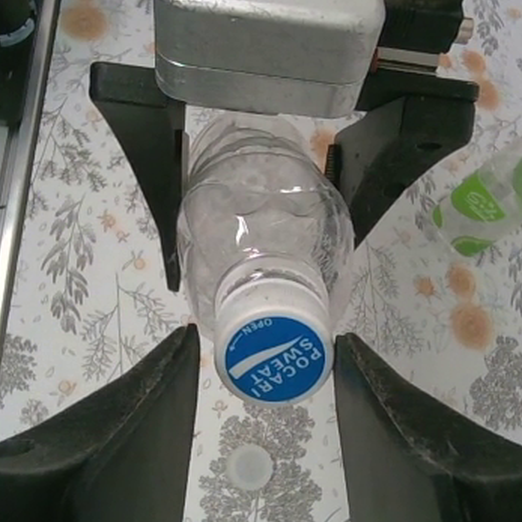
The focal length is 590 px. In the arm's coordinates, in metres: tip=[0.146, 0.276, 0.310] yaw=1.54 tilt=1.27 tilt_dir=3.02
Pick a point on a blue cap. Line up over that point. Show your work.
Blue cap: at (273, 346)
Spot straight below the gripper: (265, 344)
Gap right in the image ~ -0.001 m
Gap up in the image ~ -0.002 m
Image right, in the arm's axes = (cos(yaw), sin(yaw)) = (cos(1.54), sin(1.54)) = (0.031, 1.000)
Image up, in the arm's axes = (-sin(yaw), cos(yaw)) = (-1.000, 0.031)
Move = gap right * image right + gap up * image up = -0.001 * (0.031, 1.000) + (-0.002) * (-1.000, 0.031) = (0.002, -0.001) m
Target = tip + move = (0.146, 0.276) + (0.002, -0.001) = (0.148, 0.275) m
Length of the move = sqrt(0.002**2 + (-0.001)**2) = 0.002 m
Lined up before the move (within 0.02 m)? 0.002 < 0.02, so yes
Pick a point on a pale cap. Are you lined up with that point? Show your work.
Pale cap: at (250, 471)
Spot straight below the gripper: (265, 344)
Gap right in the image ~ 0.067 m (measured parallel to the ground, though from here the point appears left of the landing spot)
Gap up in the image ~ -0.013 m
Image right, in the arm's axes = (cos(yaw), sin(yaw)) = (cos(1.54), sin(1.54)) = (0.031, 1.000)
Image up, in the arm's axes = (-sin(yaw), cos(yaw)) = (-1.000, 0.031)
Move = gap right * image right + gap up * image up = 0.067 * (0.031, 1.000) + (-0.013) * (-1.000, 0.031) = (0.015, 0.067) m
Target = tip + move = (0.146, 0.276) + (0.015, 0.067) = (0.161, 0.343) m
Length of the move = sqrt(0.015**2 + 0.067**2) = 0.069 m
Lined up (within 0.02 m)? 0.069 >= 0.02, so no
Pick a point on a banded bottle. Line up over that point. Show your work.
Banded bottle: at (495, 197)
Spot straight below the gripper: (265, 344)
Gap right in the image ~ 0.234 m
Gap up in the image ~ 0.183 m
Image right, in the arm's axes = (cos(yaw), sin(yaw)) = (cos(1.54), sin(1.54)) = (0.031, 1.000)
Image up, in the arm's axes = (-sin(yaw), cos(yaw)) = (-1.000, 0.031)
Move = gap right * image right + gap up * image up = 0.234 * (0.031, 1.000) + 0.183 * (-1.000, 0.031) = (-0.176, 0.240) m
Target = tip + move = (0.146, 0.276) + (-0.176, 0.240) = (-0.030, 0.516) m
Length of the move = sqrt((-0.176)**2 + 0.240**2) = 0.298 m
Lined up before the move (within 0.02 m)? 0.298 >= 0.02, so no
